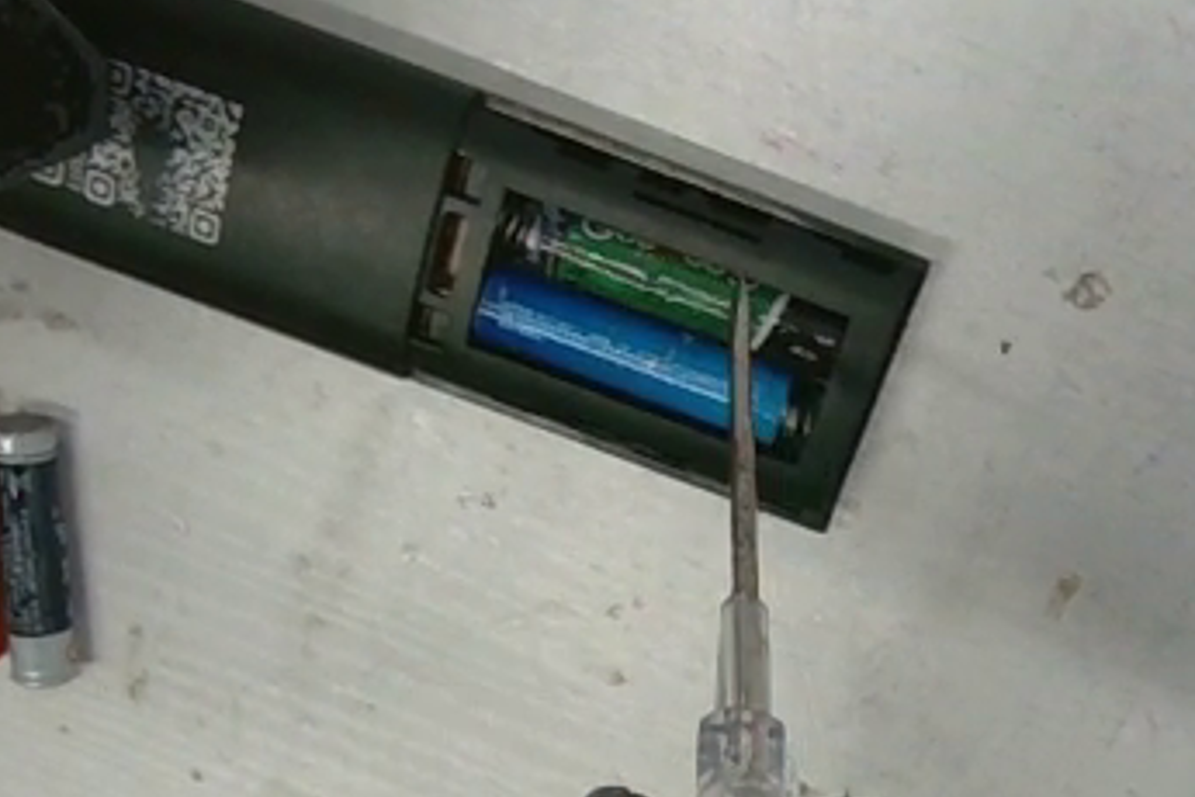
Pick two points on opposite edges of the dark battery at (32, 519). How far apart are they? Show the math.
Physical size ≈ 4.3 cm
Edges: (21, 412), (51, 684)
Size in pixels = sqrt((51 - 21)^2 + (684 - 412)^2) = 274 px
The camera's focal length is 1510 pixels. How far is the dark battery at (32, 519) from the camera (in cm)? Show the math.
Distance from the camera = focal length * physical size / size in pixels = 1510 * 4.3 / 274 = 23.7 cm
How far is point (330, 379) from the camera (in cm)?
21.7
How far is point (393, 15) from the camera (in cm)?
19.5
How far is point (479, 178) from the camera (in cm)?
19.0
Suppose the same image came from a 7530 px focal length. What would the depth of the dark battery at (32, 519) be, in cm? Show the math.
Distance from the camera = focal length * physical size / size in pixels = 7530 * 4.3 / 274 = 118.2 cm
